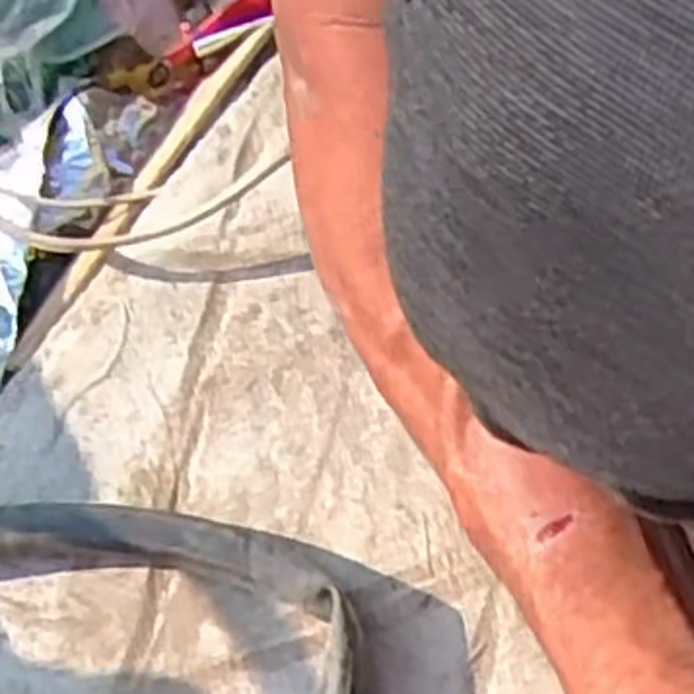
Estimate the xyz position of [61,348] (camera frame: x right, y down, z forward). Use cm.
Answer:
(-15.7, 0.1, 62.2)

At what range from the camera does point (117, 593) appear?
56.7 cm

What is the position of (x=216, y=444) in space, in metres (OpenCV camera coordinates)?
(-0.067, 0.050, 0.591)

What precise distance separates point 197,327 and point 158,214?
68 millimetres

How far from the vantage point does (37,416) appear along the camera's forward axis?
0.614 metres

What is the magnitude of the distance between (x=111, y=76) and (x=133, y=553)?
450mm

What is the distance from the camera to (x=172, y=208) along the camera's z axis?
24.42 inches

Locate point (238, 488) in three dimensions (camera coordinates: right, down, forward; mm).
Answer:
(-55, 72, 583)

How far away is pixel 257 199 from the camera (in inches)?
23.51

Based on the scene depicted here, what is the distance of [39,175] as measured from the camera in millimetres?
788

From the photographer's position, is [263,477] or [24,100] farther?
[24,100]

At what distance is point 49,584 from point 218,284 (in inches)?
6.93

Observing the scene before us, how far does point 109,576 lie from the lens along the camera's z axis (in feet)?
1.866

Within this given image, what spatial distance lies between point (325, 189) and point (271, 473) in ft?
0.755

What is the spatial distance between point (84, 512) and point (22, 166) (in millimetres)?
319

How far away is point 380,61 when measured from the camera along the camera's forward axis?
1.154 feet

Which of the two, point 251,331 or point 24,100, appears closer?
point 251,331

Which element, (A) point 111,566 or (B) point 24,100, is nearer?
(A) point 111,566

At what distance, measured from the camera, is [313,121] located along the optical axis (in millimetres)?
374

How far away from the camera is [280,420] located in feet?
1.931

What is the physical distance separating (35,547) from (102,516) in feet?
0.120
